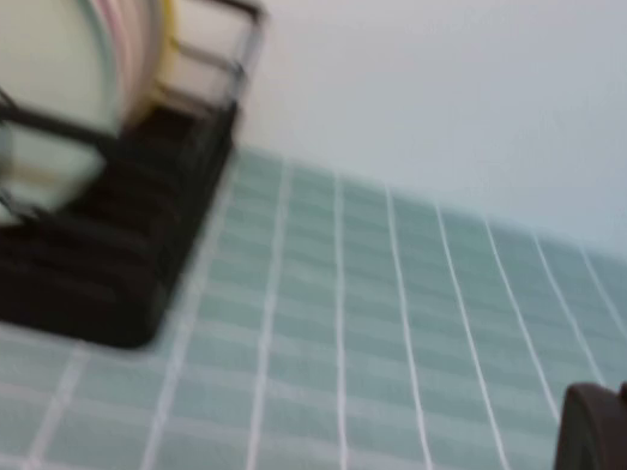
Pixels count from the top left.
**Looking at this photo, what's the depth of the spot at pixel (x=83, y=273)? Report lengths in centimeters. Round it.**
Estimated at 40cm.

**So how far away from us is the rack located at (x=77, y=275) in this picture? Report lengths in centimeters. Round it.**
About 40cm.

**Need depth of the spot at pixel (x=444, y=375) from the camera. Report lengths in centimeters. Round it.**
It's about 49cm away.

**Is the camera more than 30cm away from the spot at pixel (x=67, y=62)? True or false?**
True.

